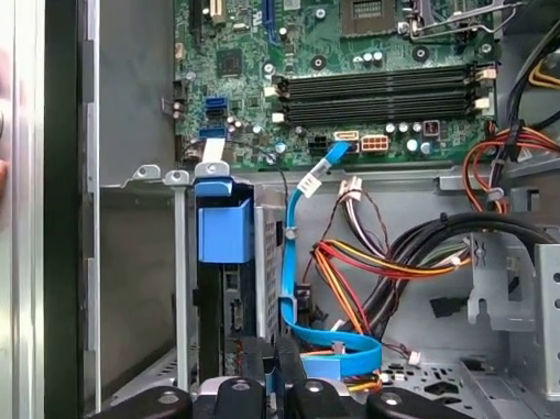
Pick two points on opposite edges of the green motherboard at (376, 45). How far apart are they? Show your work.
Real size ≈ 24.8 cm
Edge pixels: (175, 45), (496, 45)
Apparent size = 496 − 175 = 321 px
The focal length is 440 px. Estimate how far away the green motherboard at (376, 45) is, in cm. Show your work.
Depth = focal length × real size ÷ apparent size = 440 × 24.8 ÷ 321 = 34.0 cm
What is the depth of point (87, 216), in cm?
21.7
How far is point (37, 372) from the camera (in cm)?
41.3
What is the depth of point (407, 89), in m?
0.320
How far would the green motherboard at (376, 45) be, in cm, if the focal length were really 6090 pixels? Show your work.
Depth = focal length × real size ÷ apparent size = 6090 × 24.8 ÷ 321 = 470.5 cm
